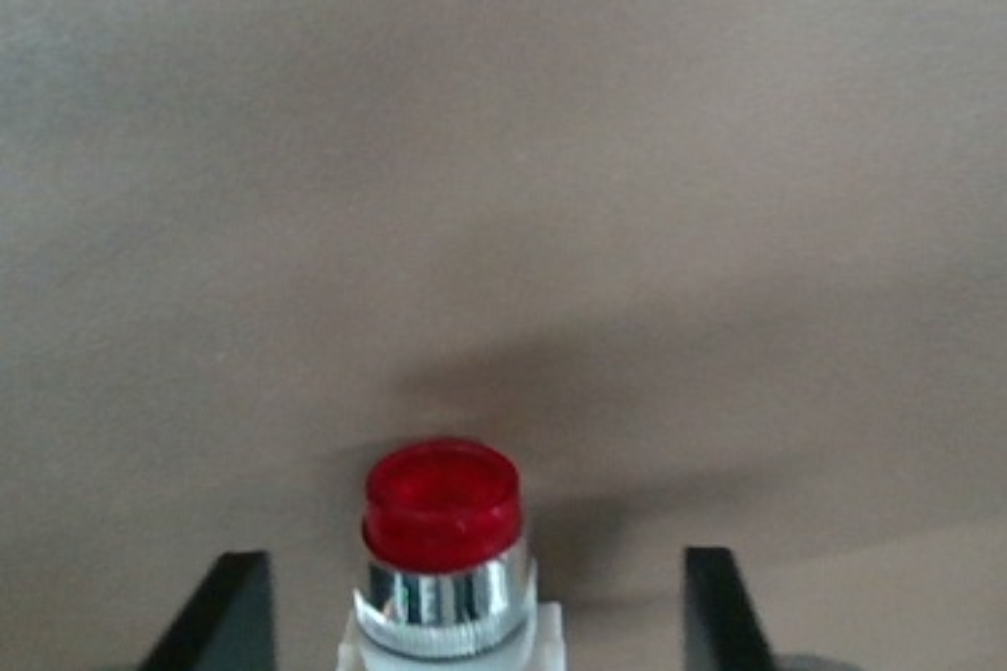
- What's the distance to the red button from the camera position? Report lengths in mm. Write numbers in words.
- one hundred forty-nine millimetres
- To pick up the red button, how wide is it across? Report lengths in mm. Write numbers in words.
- twenty-two millimetres
